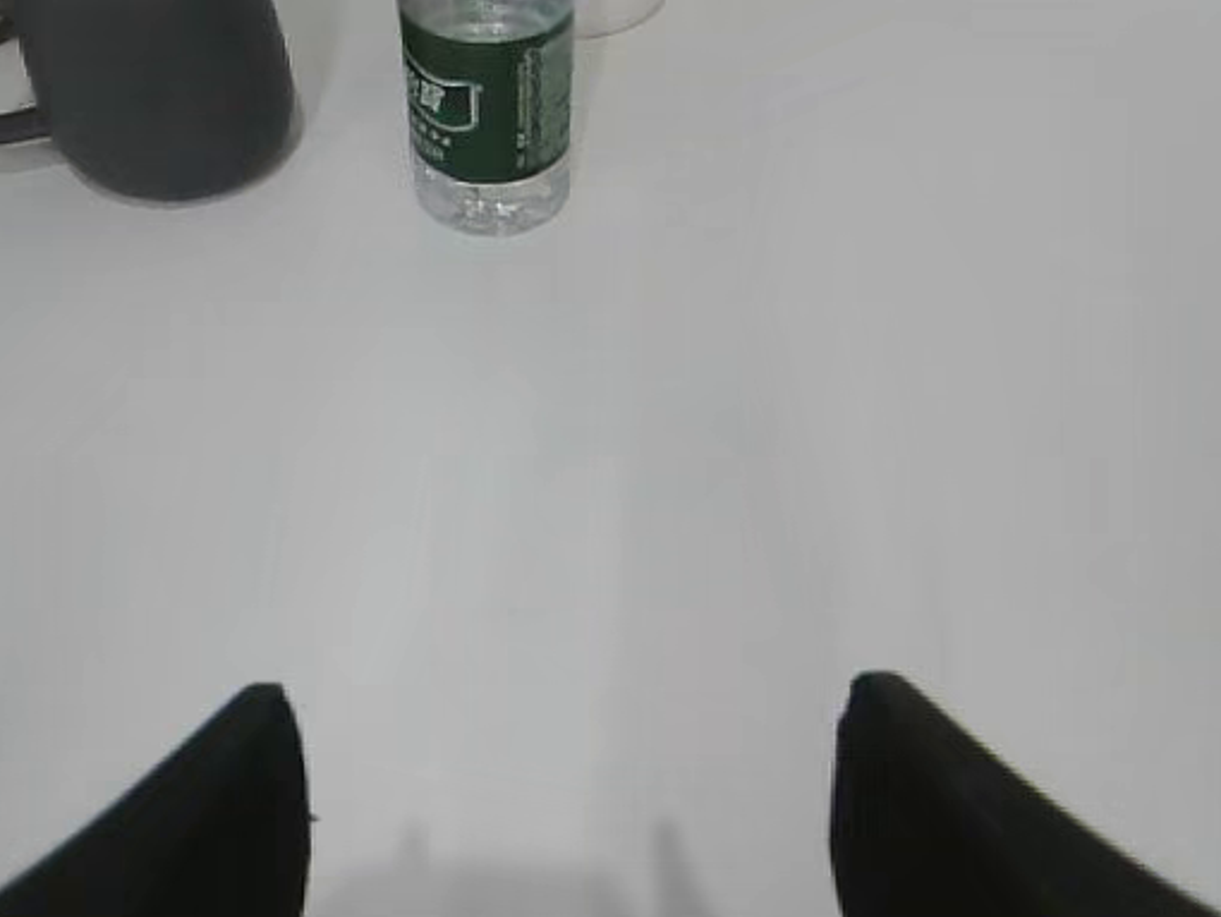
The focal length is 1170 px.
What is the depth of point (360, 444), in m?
0.360
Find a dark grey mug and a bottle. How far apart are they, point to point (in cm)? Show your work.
Dark grey mug: at (166, 96), depth ~ 38.3 cm
Bottle: at (484, 56), depth ~ 36.0 cm
Difference in the image plane ~ 10.5 cm
Depth difference = 38.3 - 36.0 = 2.3 cm
Total distance = sqrt(difference in the image plane**2 + depth difference**2) = sqrt(10.5**2 + 2.3**2) = 10.7 cm
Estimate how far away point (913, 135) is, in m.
0.456
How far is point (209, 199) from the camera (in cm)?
42.1
